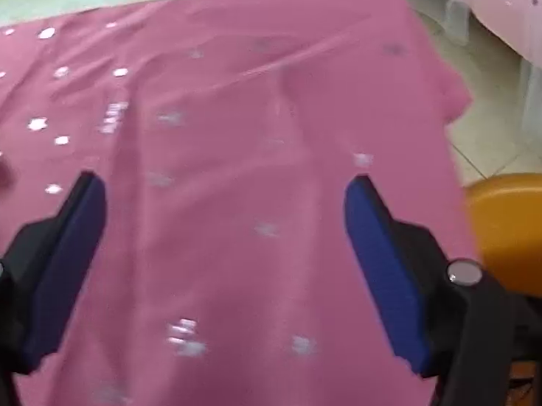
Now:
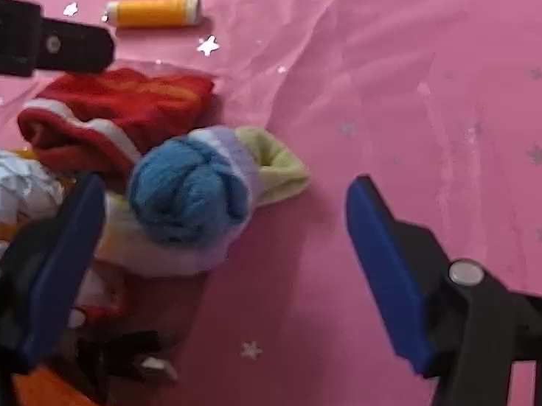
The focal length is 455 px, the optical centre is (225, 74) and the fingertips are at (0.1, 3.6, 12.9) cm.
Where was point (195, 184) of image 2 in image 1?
out of view
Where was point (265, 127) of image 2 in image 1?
out of view
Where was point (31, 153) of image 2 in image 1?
out of view
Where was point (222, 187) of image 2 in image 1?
out of view
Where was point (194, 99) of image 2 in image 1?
out of view
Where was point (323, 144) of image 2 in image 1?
[19, 137]
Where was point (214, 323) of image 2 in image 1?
out of view
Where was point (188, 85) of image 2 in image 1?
out of view
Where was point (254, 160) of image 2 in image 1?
out of view
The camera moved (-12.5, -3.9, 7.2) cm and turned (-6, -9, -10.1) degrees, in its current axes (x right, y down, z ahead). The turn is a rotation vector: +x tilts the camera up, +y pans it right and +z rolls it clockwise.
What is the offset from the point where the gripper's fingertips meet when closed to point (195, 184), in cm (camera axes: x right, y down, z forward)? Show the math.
Match in image 1: out of view, so can't triangulate
Depth by eye ≈ 12.6 cm
Right of the camera = (x − centre x) × depth ÷ focal length = (195 − 225) × 12.6 ÷ 455 = -0.8 cm
Down from the camera = (y − centre y) × depth ÷ focal length = (184 − 74) × 12.6 ÷ 455 = 3.0 cm
From the fingertips = (right, down, depth) − fingertips = (-0.8, 3.0, 12.6) − (0.1, 3.6, 12.9) = (-0.9, -0.6, -0.3) cm
If I closed now, would that point be between the fingertips? yes
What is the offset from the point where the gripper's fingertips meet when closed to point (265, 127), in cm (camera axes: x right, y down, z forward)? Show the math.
Match in image 1: out of view, so can't triangulate
Depth by eye ≈ 20.2 cm
Right of the camera = (x − centre x) × depth ÷ focal length = (265 − 225) × 20.2 ÷ 455 = 1.8 cm
Down from the camera = (y − centre y) × depth ÷ focal length = (127 − 74) × 20.2 ÷ 455 = 2.4 cm
From the fingertips = (right, down, depth) − fingertips = (1.8, 2.4, 20.2) − (0.1, 3.6, 12.9) = (1.7, -1.2, 7.3) cm
If I closed now, would that point be between the fingertips? no
